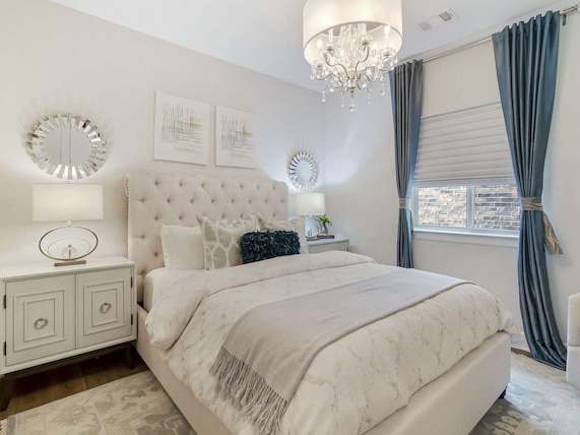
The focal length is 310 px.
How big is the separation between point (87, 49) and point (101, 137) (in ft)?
2.31

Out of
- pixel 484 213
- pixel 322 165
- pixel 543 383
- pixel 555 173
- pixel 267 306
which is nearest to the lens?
pixel 267 306

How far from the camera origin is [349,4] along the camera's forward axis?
5.61 ft

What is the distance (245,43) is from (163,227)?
6.22 feet

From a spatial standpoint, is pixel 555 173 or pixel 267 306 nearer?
pixel 267 306

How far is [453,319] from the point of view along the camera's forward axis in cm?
160

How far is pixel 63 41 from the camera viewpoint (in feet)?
7.76

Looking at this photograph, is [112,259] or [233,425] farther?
[112,259]

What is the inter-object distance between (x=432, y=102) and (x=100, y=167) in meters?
3.22

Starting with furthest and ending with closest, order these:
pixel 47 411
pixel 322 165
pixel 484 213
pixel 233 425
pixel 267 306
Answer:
pixel 322 165, pixel 484 213, pixel 47 411, pixel 267 306, pixel 233 425

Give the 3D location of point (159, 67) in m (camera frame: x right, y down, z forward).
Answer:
(-1.20, -1.39, 2.86)

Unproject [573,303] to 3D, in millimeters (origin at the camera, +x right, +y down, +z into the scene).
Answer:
(1831, 555, 2046)

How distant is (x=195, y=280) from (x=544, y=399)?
7.51ft

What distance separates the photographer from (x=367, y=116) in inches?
151

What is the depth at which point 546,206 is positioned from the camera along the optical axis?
2.59m

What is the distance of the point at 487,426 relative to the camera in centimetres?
172

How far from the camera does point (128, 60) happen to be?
8.79 feet

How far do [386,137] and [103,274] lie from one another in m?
3.14

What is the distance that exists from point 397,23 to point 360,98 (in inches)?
82.8

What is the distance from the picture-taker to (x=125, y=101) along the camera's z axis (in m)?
2.67

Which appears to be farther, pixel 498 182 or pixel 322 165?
pixel 322 165

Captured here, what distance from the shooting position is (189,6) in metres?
2.41

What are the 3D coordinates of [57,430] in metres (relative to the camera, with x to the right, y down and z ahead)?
(-1.25, 1.15, 1.65)
